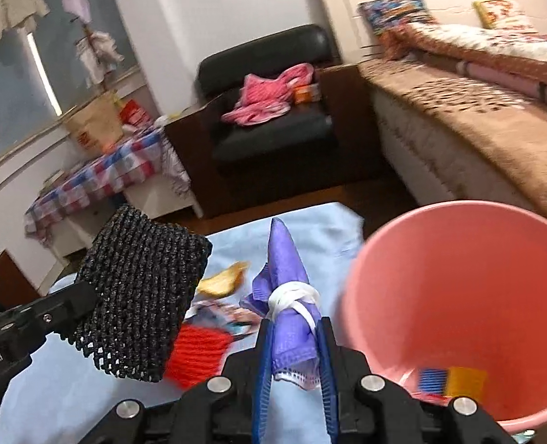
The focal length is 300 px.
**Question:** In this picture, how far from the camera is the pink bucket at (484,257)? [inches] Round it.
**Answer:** 10 inches

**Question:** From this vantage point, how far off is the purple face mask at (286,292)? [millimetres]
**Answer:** 129 millimetres

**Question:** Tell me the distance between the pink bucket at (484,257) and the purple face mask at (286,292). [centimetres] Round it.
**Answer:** 25 centimetres

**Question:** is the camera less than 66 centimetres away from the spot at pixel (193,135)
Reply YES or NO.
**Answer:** NO

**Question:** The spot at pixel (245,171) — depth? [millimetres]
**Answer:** 1389 millimetres

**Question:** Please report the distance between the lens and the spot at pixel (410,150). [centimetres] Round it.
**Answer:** 91 centimetres

